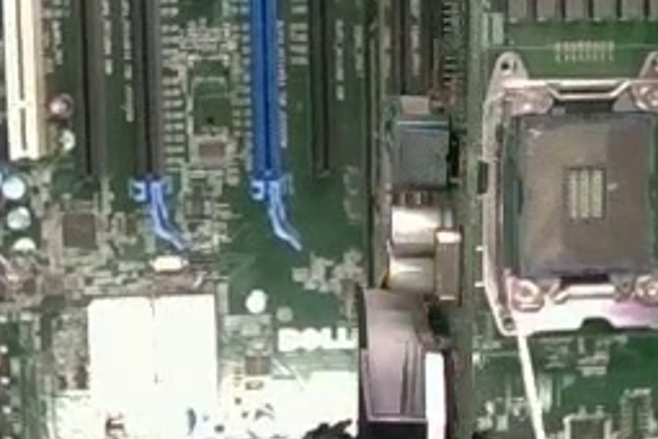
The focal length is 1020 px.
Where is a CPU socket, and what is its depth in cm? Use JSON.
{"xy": [584, 153], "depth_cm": 37.1}
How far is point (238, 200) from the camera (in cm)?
36.3
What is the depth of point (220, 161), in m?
0.360
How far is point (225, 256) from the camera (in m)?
0.364
